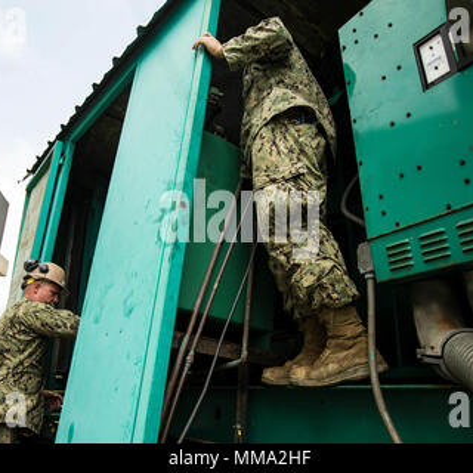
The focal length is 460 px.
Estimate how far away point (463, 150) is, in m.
1.397
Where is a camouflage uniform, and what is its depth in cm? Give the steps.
Pixel: (288, 157)
Edge pixels: (262, 24), (315, 311)
Apparent size = √((315 − 262)² + (311 − 24)²) = 292 px
Physical size ≈ 121.7 cm
Depth = focal length × physical size / apparent size = 460 × 121.7 / 292 = 191.7 cm
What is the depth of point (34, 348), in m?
2.512
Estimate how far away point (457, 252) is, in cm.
135.0
